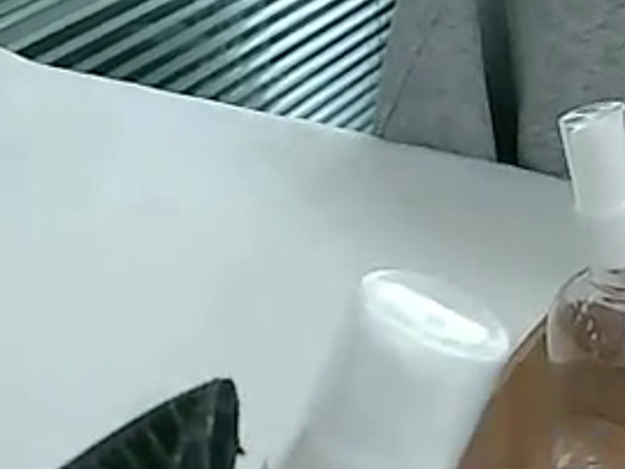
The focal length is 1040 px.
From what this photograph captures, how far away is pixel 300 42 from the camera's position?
1.228 metres

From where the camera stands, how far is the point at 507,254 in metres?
0.493

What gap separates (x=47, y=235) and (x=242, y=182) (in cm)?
10.6

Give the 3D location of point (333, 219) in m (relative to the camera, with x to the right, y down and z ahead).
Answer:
(0.010, -0.008, 0.524)

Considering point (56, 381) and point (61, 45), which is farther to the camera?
point (61, 45)

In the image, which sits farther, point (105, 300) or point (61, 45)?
point (61, 45)

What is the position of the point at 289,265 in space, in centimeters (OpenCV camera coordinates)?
(-1.1, 1.5, 48.9)

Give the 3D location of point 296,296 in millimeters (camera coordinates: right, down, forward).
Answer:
(-7, 28, 469)

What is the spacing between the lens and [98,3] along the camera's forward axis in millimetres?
978

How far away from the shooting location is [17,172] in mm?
587

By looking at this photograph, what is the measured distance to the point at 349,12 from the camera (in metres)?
1.287

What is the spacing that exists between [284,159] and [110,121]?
123 millimetres

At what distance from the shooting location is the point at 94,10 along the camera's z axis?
977 mm

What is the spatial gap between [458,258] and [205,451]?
14.94 inches

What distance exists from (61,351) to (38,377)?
0.058 ft

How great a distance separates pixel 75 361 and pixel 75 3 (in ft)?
1.952

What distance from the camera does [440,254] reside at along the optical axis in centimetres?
49.3

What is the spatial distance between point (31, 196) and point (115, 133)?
78 millimetres

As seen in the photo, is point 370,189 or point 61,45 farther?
point 61,45

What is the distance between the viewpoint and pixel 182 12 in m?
1.070

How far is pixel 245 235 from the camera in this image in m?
0.513
